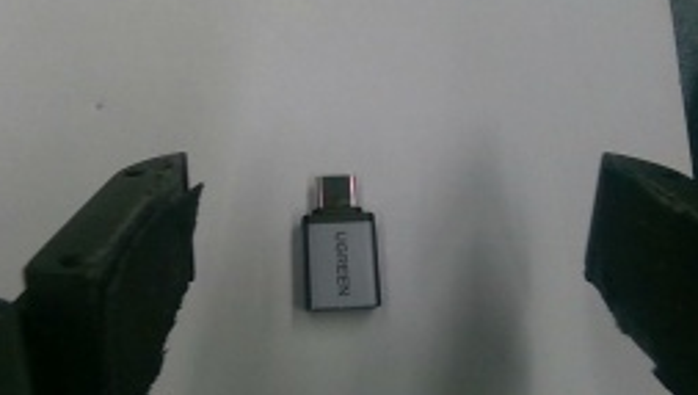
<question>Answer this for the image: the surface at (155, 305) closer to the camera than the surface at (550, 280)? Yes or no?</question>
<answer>yes</answer>
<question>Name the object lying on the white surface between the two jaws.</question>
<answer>A small grey USB adapter</answer>
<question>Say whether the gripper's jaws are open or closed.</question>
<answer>The gripper's jaws are open.</answer>
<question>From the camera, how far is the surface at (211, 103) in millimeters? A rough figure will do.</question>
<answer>130 mm</answer>
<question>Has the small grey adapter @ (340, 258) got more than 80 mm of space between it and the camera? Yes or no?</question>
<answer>yes</answer>
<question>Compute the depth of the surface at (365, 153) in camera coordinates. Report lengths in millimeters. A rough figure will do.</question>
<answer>131 mm</answer>
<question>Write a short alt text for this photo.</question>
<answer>Grey UGREEN USB adapter between black gripper jaws</answer>
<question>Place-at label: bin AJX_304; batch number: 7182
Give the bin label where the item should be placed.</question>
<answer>AJX_304</answer>
